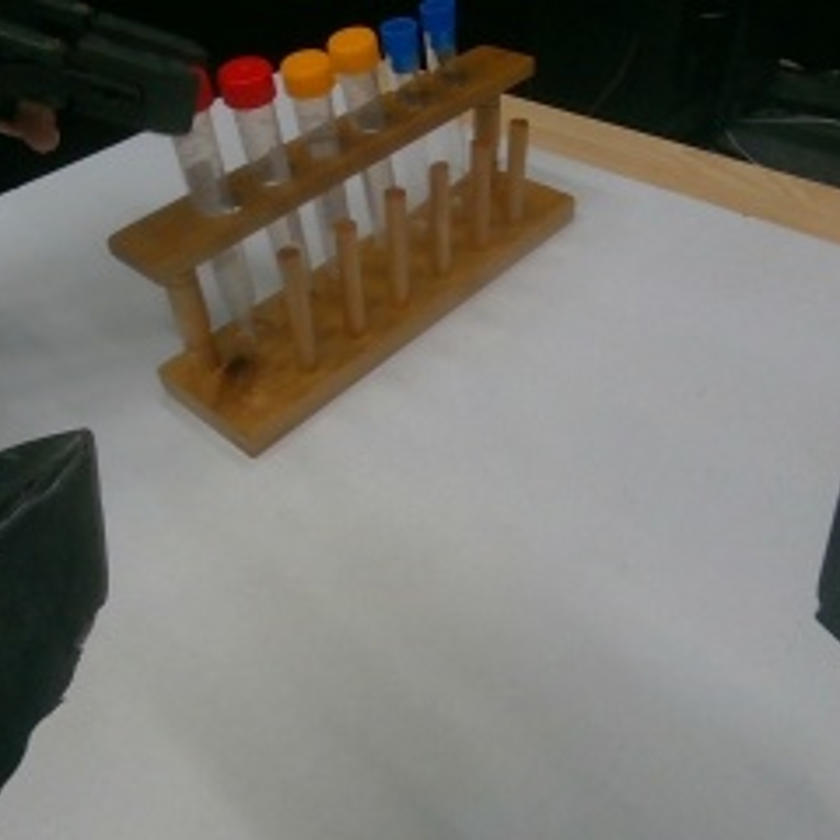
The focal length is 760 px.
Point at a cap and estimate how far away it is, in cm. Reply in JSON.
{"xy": [246, 85], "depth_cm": 28.1}
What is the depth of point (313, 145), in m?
0.33
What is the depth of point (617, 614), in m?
0.26
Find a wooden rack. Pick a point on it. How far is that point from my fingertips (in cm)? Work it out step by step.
Where the fingertips would meet: at (444, 463), depth ≈ 11.2 cm
Wooden rack: at (344, 313), depth ≈ 34.4 cm
Forward = object depth - fingertip depth = 34.4 - 11.2 = 23.2 cm
Right of the fingertips ≈ -2.6 cm
Down from the fingertips ≈ -5.4 cm
Straight-line distance = √(forward² + right² + down²) = √(23.2² + (-2.6)² + (-5.4)²) = 24.0 cm
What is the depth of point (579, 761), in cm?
22.5
